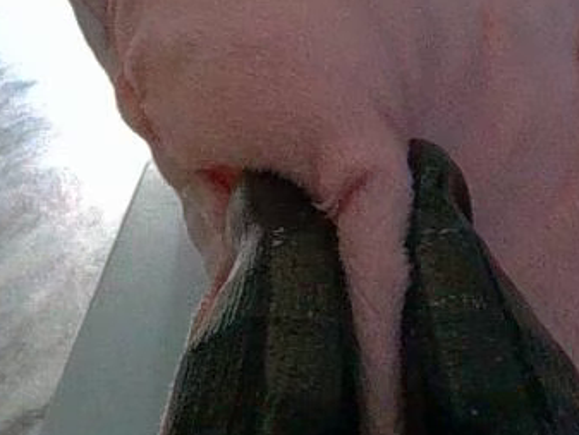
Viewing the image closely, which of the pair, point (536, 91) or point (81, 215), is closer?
point (536, 91)

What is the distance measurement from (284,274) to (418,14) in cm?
6.2

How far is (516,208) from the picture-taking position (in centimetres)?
11.0

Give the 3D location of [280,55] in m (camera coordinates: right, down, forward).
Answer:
(-0.001, -0.019, 0.081)

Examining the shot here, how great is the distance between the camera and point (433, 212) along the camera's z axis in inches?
2.82

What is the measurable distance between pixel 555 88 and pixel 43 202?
91.7 centimetres

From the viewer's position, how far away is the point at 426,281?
66 mm

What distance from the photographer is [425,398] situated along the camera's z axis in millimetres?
62

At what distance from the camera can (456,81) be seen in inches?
4.43

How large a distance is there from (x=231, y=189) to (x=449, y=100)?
0.140 feet

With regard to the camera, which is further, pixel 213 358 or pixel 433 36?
pixel 433 36

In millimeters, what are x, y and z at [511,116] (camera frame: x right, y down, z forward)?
(37, -17, 116)

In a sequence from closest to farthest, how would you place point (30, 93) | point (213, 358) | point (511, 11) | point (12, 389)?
point (213, 358)
point (511, 11)
point (12, 389)
point (30, 93)

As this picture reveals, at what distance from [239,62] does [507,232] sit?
0.051 m

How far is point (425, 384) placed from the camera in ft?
0.203

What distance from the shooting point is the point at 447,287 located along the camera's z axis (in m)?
0.065

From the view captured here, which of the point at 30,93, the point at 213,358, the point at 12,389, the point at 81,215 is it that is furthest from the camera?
the point at 30,93

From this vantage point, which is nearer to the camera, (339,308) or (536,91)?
(339,308)

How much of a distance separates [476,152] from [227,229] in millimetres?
47

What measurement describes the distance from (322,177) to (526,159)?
0.052m

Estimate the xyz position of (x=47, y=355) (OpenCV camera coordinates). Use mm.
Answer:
(-247, 139, 744)

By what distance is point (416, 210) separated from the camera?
72 mm

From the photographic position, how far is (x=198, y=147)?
0.088 meters
